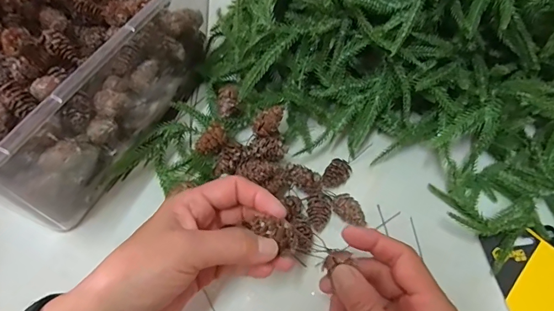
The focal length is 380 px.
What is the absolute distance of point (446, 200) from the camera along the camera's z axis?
0.380 metres

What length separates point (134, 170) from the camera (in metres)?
0.383

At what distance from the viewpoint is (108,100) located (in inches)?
12.70

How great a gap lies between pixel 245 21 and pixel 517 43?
258 mm

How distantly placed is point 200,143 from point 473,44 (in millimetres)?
278

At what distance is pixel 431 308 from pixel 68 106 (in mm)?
307

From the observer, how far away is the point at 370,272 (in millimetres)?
266

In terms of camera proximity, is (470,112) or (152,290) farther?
(470,112)

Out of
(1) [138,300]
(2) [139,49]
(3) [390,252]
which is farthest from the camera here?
(2) [139,49]

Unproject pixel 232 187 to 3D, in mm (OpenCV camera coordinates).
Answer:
(-32, 22, 271)

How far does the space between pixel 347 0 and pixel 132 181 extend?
26.6 centimetres

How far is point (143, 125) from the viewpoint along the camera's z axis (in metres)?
0.386

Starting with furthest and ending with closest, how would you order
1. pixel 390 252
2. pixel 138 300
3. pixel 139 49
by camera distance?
pixel 139 49 → pixel 390 252 → pixel 138 300

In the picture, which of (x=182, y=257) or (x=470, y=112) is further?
(x=470, y=112)

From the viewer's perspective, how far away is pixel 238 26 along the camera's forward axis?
15.50 inches

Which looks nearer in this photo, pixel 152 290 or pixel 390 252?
pixel 152 290

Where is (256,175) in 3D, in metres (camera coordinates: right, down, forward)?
(-0.018, 0.017, 0.339)

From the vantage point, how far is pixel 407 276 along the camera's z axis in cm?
24.4

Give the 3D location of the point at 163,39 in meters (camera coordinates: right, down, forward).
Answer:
(-0.107, -0.109, 0.361)

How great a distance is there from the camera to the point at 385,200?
1.240 ft

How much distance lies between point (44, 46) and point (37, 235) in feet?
0.558

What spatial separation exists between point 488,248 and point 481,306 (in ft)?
0.185

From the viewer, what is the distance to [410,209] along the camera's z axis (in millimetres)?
375
